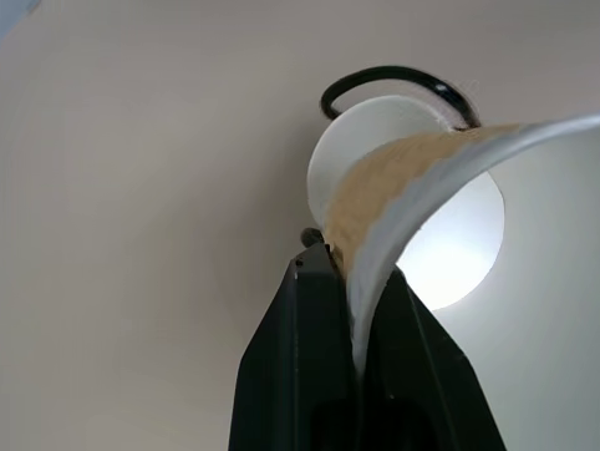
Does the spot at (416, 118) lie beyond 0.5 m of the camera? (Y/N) N
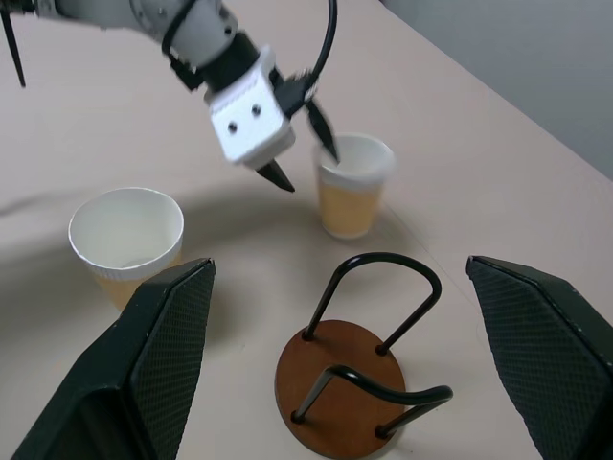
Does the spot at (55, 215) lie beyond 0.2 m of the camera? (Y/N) Y
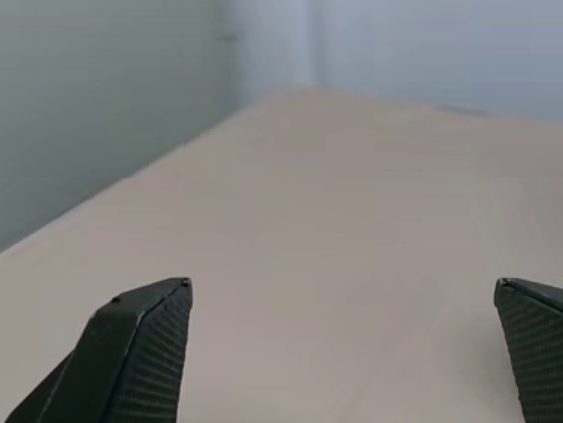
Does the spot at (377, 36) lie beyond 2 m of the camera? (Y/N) N
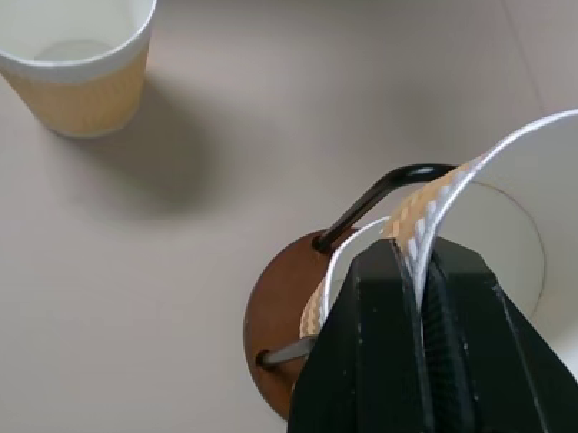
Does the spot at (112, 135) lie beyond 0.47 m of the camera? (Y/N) N
